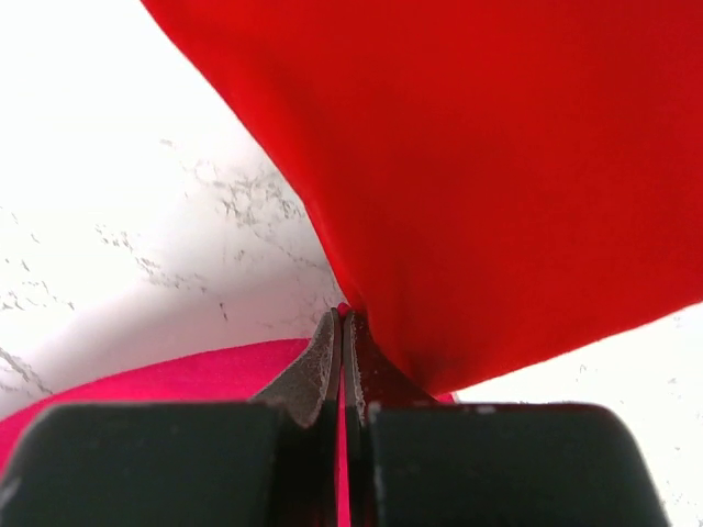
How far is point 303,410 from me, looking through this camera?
7.3cm

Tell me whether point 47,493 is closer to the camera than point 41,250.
Yep

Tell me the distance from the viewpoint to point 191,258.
21.6cm

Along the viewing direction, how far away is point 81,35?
20.8cm

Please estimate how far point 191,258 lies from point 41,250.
8.5cm

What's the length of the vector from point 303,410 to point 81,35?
22.8cm

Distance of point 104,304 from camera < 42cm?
Yep

